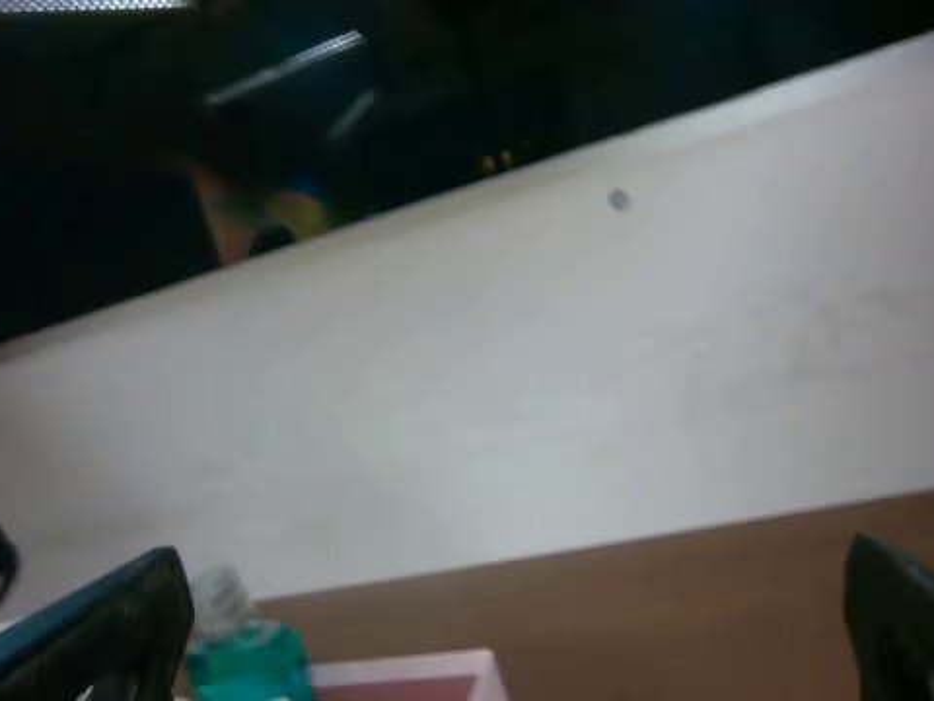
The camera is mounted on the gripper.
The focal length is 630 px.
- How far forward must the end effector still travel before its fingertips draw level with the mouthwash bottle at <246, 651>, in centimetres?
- around 19.1 cm
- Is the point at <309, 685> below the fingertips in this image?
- yes
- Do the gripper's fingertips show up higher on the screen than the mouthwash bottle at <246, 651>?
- yes
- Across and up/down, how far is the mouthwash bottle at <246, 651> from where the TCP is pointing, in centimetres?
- 14.7 cm to the left, then 24.7 cm down
